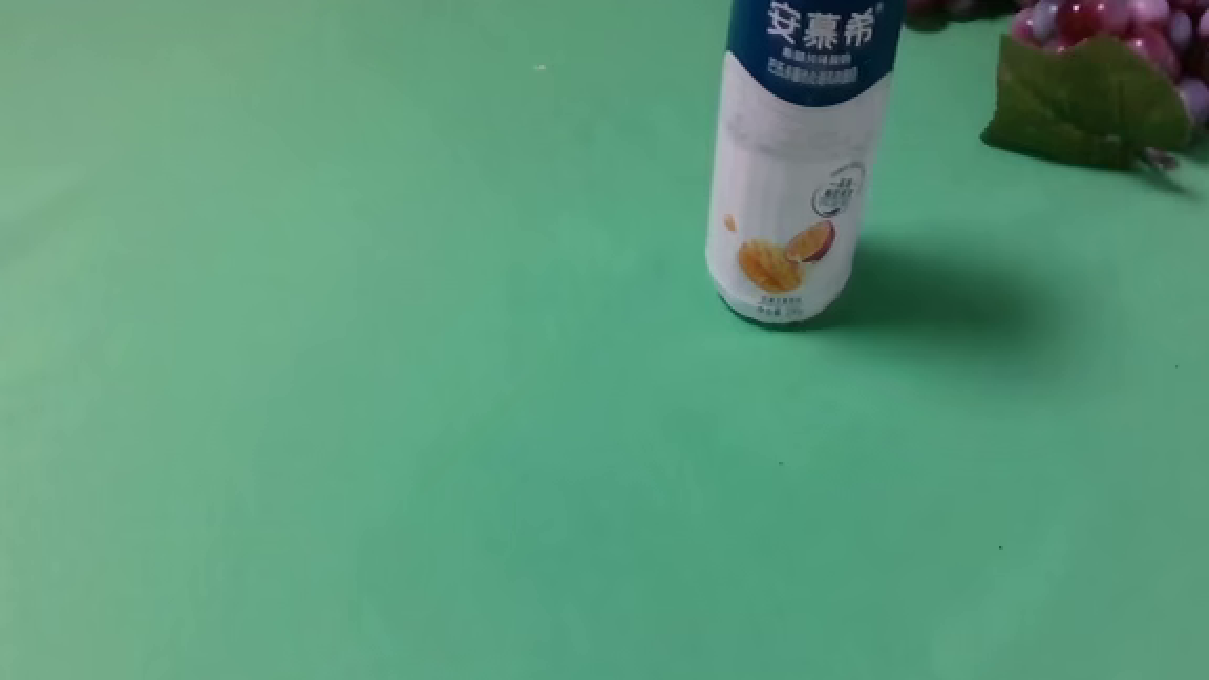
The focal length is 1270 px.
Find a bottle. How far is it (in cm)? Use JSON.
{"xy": [813, 34], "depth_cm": 31.0}
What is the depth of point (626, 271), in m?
0.42
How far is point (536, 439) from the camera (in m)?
0.38
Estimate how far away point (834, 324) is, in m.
0.41
